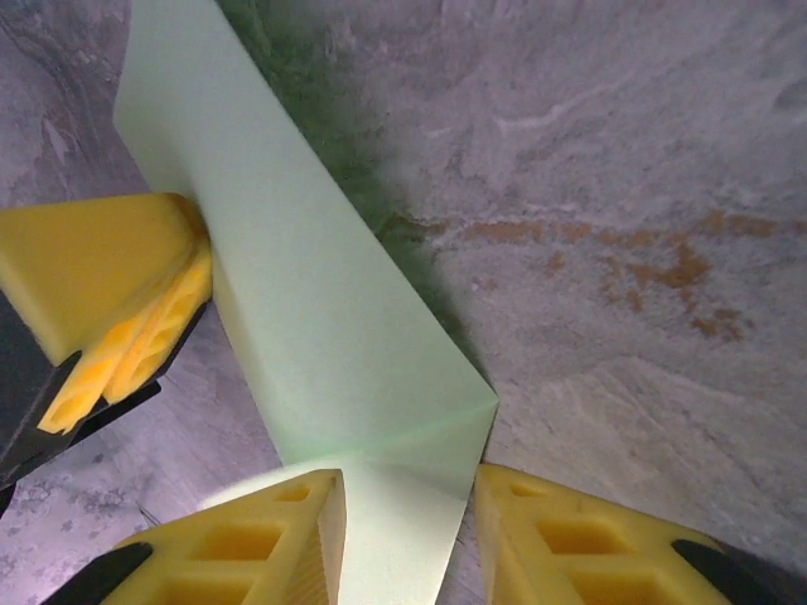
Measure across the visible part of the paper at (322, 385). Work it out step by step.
Actual span ≈ 15.1 cm
Opposite edges: (117, 98), (447, 560)
Span in the image = sqrt((447 - 117)^2 + (560 - 98)^2) = 568 px
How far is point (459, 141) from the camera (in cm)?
6.6
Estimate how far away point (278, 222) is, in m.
0.098
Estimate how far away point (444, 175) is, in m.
0.070
